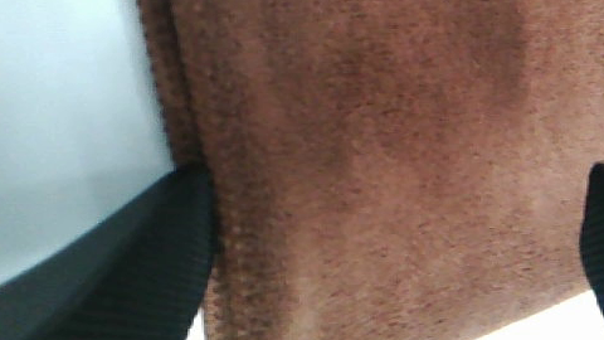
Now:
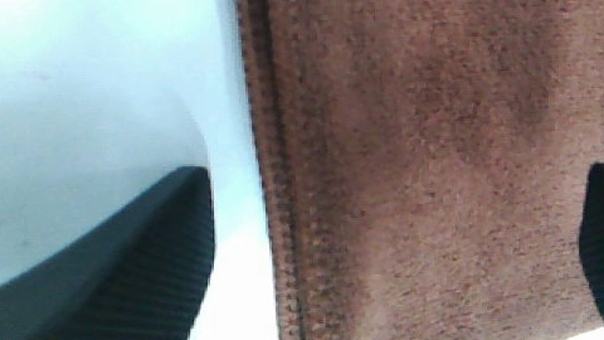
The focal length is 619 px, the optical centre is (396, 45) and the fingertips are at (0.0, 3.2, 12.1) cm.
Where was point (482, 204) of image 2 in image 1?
[410, 198]
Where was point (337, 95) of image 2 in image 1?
[254, 93]
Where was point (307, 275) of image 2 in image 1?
[230, 280]
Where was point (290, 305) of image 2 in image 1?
[216, 312]
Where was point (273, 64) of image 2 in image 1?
[182, 63]
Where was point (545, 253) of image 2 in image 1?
[475, 244]
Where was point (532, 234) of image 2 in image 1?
[462, 226]
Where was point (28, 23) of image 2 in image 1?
out of view
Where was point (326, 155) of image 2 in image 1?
[246, 156]
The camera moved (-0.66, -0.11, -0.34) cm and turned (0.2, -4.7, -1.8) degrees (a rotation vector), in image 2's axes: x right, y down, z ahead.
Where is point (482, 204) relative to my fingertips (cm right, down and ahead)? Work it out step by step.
In image 1: (410, 198)
Lens distortion: small
With the camera's turn undone = (410, 198) rotated by (-0.2, 4.7, 1.8) degrees = (456, 202)
Parallax in x = 456 − 482 = -26 px
Pixels from centre = 456 − 396 = 60 px
Depth = (focal length × move right − pixels from centre × move ahead) / parallax = (619 × (-0.66) − 60 × (-0.34)) / (-26) = (-408.54 − (-20.4)) / (-26) = -388.14 / (-26) = 14.9 cm
Right of the camera = (x − centre x) × depth / focal length = (482 − 396) × 14.9 / 619 = 2.1 cm
Down from the camera = (y − centre y) × depth / focal length = (204 − 45) × 14.9 / 619 = 3.8 cm
Offset = (right, down, depth) − fingertips = (2.1, 3.8, 14.9) − (0.0, 3.2, 12.1) = (2.1, 0.6, 2.8) cm
Between the fingers? no
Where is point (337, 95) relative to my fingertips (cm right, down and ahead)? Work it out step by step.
In image 1: (254, 93)
Lens distortion: small
With the camera's turn undone = (254, 93) rotated by (-0.2, 4.7, 1.8) degrees = (305, 91)
Parallax in x = 305 − 337 = -32 px
Pixels from centre = 305 − 396 = -91 px
Depth = (focal length × move right − pixels from centre × move ahead) / parallax = (619 × (-0.66) − (-91) × (-0.34)) / (-32) = (-408.54 − 30.94) / (-32) = -439.48 / (-32) = 13.7 cm
Right of the camera = (x − centre x) × depth / focal length = (337 − 396) × 13.7 / 619 = -1.3 cm
Down from the camera = (y − centre y) × depth / focal length = (95 − 45) × 13.7 / 619 = 1.1 cm
Offset = (right, down, depth) − fingertips = (-1.3, 1.1, 13.7) − (0.0, 3.2, 12.1) = (-1.3, -2.1, 1.6) cm
Between the fingers? no
